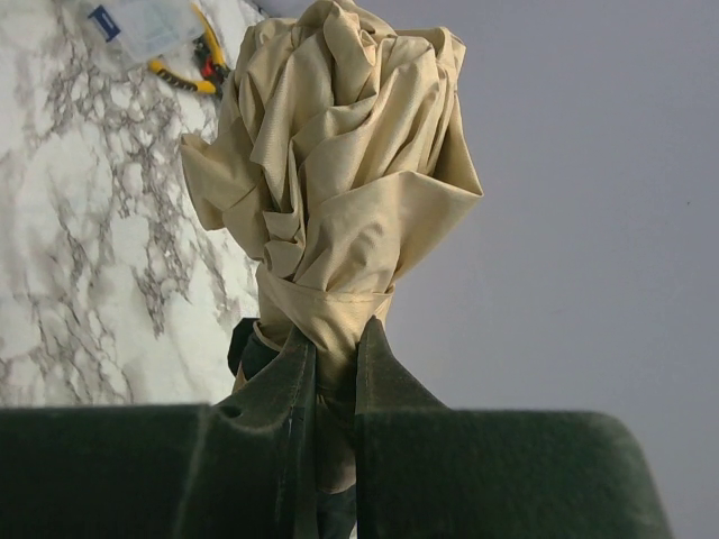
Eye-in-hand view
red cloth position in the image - can't see any red cloth
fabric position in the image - [337, 145]
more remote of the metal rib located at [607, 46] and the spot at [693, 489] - can't see any metal rib
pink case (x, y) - no pink case in view
